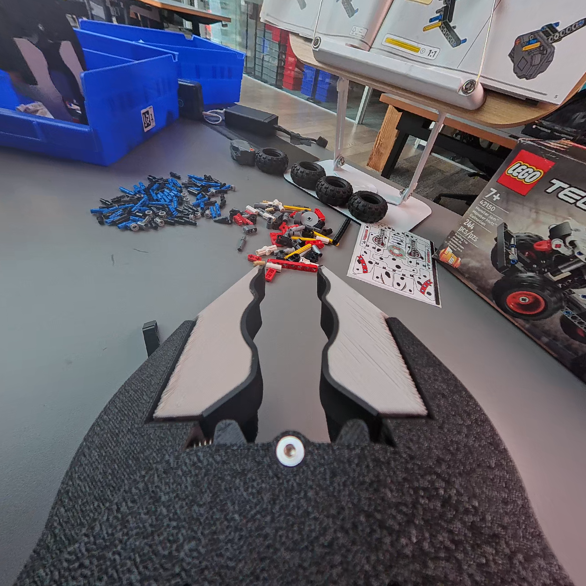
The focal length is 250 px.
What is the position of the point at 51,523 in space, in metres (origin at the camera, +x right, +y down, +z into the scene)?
(-0.044, 0.042, 0.045)

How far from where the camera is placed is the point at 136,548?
40 mm

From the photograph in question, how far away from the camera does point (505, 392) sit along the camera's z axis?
20.7 cm

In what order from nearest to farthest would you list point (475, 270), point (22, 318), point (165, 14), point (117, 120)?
point (22, 318) < point (475, 270) < point (117, 120) < point (165, 14)

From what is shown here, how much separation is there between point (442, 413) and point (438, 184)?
10.009ft

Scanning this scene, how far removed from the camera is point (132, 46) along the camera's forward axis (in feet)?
1.47

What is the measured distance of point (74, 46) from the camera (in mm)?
327

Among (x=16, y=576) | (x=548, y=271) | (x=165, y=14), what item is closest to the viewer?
(x=16, y=576)

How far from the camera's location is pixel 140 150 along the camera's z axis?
39.4 cm

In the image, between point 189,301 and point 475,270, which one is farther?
point 475,270

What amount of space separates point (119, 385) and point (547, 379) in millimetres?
352

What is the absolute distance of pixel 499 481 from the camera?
0.05m

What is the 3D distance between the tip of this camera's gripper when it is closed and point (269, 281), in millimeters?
99

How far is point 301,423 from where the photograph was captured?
0.543ft

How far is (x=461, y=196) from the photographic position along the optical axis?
2.02 meters

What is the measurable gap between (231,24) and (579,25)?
6311 millimetres

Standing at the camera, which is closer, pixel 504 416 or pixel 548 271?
pixel 504 416

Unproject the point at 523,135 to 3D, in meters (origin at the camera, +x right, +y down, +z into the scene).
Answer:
(1.198, -0.817, 1.276)

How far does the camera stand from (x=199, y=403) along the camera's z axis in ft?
0.21

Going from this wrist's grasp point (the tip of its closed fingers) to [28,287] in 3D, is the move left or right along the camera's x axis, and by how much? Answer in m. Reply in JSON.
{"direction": "left", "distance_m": 0.214}

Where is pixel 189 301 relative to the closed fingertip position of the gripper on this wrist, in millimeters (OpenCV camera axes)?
(-91, 22, 65)

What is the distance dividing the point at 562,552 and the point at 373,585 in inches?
8.16

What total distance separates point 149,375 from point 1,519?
0.13 meters

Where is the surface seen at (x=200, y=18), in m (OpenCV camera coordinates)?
(-0.917, -2.726, 2.441)

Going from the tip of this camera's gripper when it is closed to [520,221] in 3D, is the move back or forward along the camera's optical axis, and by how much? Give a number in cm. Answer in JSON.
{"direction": "forward", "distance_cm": 8.2}
